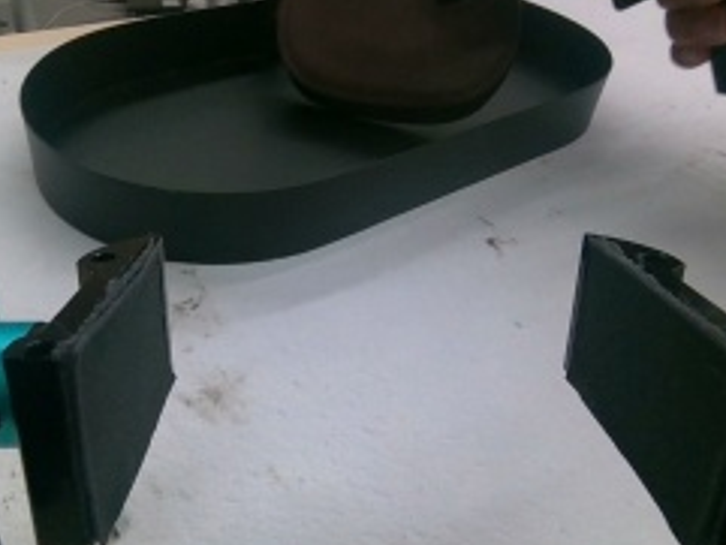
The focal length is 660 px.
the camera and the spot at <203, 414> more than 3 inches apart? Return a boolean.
True
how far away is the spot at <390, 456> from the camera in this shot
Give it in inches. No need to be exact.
7 inches from the camera.
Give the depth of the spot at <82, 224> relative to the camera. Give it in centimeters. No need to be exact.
Approximately 23 centimeters.
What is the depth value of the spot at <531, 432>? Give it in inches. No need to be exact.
Approximately 7 inches.
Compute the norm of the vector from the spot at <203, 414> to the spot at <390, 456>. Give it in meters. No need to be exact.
About 0.05 meters.
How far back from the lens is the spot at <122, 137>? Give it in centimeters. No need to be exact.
Estimated at 28 centimeters.
